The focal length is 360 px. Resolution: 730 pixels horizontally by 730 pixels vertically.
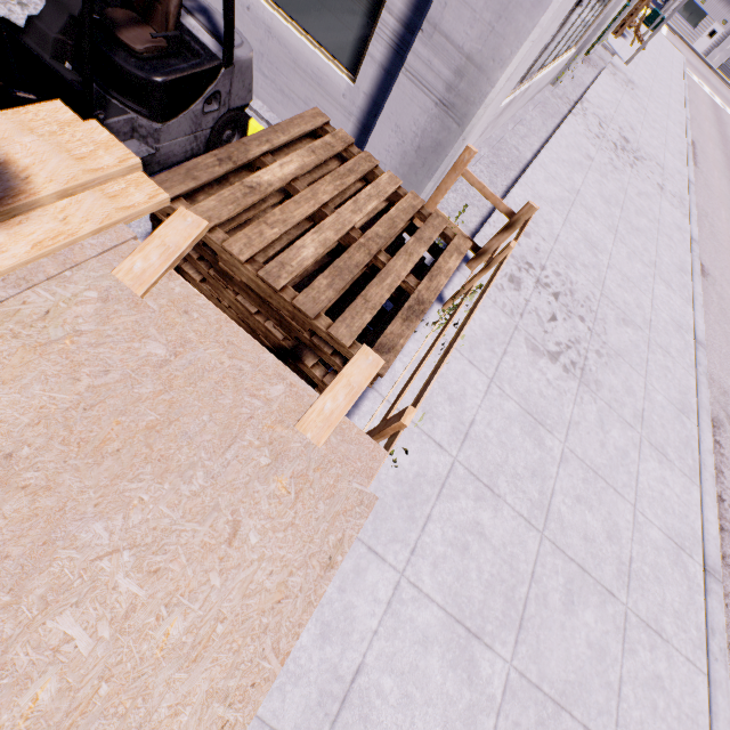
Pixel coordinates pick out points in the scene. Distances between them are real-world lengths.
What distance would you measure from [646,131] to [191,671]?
782 inches

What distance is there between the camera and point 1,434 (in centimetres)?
111

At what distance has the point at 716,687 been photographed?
3986 mm

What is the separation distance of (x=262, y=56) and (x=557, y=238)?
5.71m

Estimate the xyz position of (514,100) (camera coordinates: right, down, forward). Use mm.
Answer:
(2939, -5174, 7152)

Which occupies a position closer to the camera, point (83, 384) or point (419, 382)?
point (83, 384)

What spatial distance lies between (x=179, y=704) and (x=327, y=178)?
3.23 metres

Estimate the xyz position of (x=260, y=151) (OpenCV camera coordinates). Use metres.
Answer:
(-0.81, -1.67, 2.85)

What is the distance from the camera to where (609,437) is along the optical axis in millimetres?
5082

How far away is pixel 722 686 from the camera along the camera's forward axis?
403cm

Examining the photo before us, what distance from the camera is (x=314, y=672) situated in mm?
2555

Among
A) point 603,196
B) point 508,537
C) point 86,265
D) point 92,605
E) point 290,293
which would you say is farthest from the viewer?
point 603,196

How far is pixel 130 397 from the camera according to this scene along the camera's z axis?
4.25ft

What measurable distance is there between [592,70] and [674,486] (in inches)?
713

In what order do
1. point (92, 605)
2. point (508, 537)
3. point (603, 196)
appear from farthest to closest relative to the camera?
point (603, 196) → point (508, 537) → point (92, 605)

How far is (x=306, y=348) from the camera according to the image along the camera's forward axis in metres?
2.79

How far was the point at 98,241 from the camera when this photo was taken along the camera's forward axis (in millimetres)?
1545

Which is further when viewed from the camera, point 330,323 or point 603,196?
point 603,196

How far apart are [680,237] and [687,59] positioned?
146 ft

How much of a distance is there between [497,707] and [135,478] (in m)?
3.51

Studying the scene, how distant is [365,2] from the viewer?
3.87m

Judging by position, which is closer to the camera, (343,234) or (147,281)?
(147,281)

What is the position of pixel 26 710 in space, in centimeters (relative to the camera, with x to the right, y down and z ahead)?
(-84, 86, 91)
